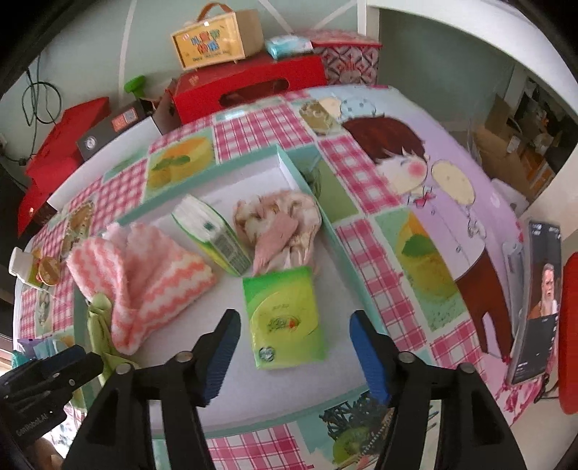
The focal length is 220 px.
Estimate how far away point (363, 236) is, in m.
0.189
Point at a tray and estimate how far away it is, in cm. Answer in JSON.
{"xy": [253, 398], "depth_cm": 14.1}
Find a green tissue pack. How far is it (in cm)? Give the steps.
Pixel: (281, 306)
Endpoints: (249, 325), (318, 312)
Size in the image = sqrt((318 - 249)**2 + (325 - 312)**2) = 70 px
Real size ~ 4.5 cm
Distance = focal length * real size / size in the image = 220 * 4.5 / 70 = 14.1 cm
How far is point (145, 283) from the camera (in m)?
0.164
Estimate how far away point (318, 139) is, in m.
0.253
